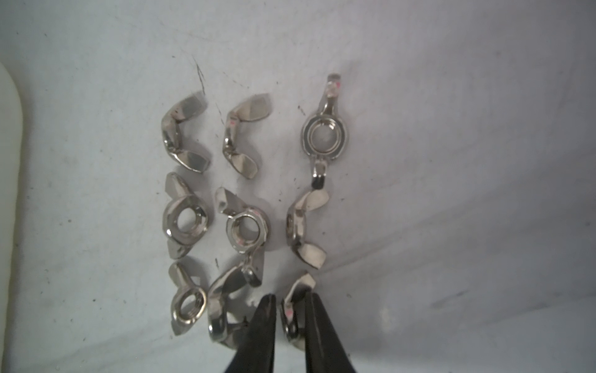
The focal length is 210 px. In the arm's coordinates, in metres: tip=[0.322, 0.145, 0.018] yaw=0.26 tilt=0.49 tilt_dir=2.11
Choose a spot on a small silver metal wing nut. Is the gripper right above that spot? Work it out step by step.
Small silver metal wing nut: pixel (289, 317)
Going straight down, the gripper lands at: (293, 305)
Error right in the image ≈ -0.002 m
Error up in the image ≈ -0.003 m
Image right, in the arm's axes = (cos(yaw), sin(yaw)) = (cos(0.26), sin(0.26)) = (0.966, 0.257)
Image up, in the arm's axes = (-sin(yaw), cos(yaw)) = (-0.257, 0.966)
Move = error right * image right + error up * image up = -0.002 * (0.966, 0.257) + (-0.003) * (-0.257, 0.966) = (-0.001, -0.003) m
Target = tip + move = (0.322, 0.145) + (-0.001, -0.003) = (0.321, 0.142) m
Distance to move = sqrt((-0.001)^2 + (-0.003)^2) = 0.003 m
Lined up (within 0.02 m)? 0.003 < 0.02, so yes
